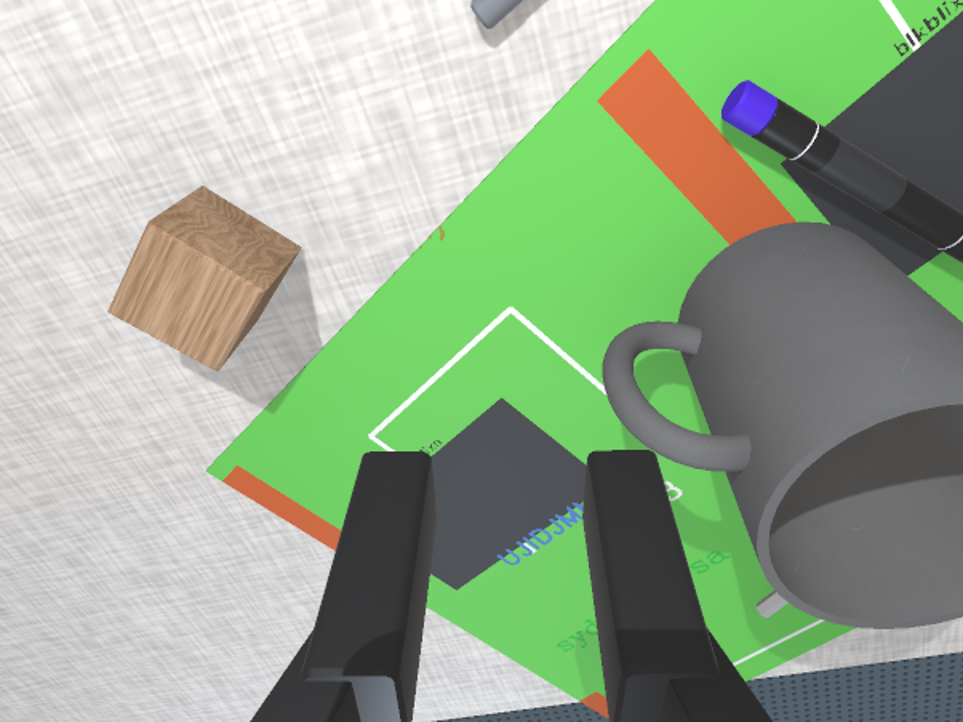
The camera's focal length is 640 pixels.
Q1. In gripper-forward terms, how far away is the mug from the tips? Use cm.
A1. 6.9

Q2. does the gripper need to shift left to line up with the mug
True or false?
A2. false

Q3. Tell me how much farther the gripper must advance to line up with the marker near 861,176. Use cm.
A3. 14.2

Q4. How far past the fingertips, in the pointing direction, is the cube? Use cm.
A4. 12.5

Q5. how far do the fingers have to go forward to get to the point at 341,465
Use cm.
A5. 16.0

